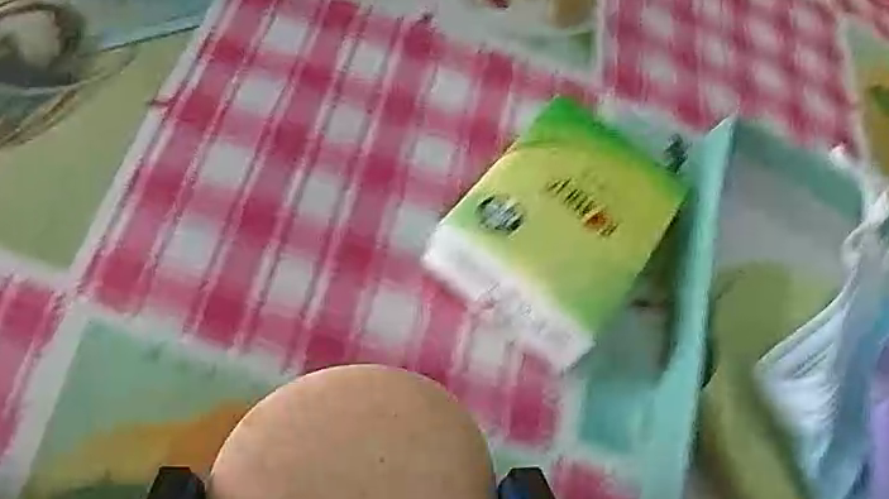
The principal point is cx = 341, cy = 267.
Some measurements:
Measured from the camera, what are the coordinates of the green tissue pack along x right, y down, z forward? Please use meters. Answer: (0.050, -0.016, 0.182)
